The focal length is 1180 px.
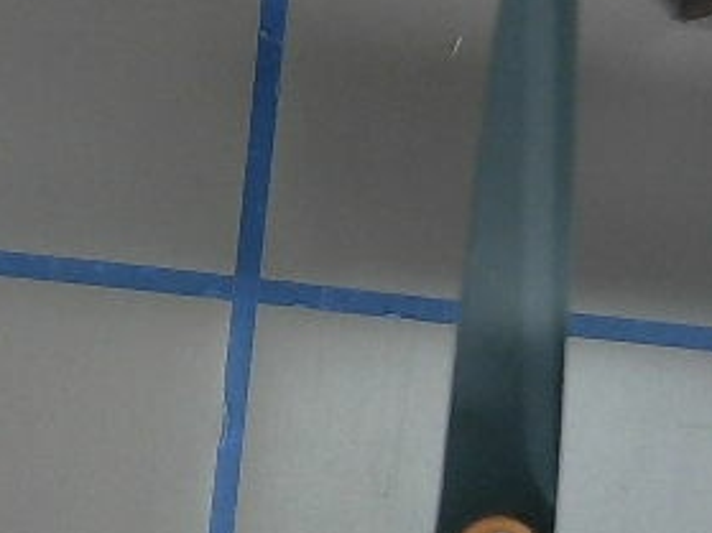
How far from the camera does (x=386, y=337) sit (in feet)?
1.57

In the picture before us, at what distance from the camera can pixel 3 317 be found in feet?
1.54

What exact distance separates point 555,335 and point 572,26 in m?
0.04

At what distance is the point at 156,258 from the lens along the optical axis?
46.9 cm

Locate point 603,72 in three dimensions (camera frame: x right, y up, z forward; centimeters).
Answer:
(9.9, 7.7, 46.8)

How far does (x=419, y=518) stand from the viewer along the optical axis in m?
0.49

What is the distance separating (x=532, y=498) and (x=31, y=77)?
1.197ft

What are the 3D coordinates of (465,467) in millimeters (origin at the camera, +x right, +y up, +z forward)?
(13, -24, 139)

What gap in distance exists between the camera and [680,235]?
0.48 m

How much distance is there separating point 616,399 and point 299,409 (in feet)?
0.43

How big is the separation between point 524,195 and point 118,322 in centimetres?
35.6

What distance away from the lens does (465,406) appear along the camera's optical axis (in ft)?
0.46

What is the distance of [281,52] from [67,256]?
0.12m

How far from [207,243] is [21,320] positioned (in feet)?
0.26

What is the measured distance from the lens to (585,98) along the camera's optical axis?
1.541 ft

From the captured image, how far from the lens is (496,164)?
5.37 inches

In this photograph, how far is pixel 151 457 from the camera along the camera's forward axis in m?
0.48

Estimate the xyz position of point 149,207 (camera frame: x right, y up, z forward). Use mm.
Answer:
(-81, 23, 467)
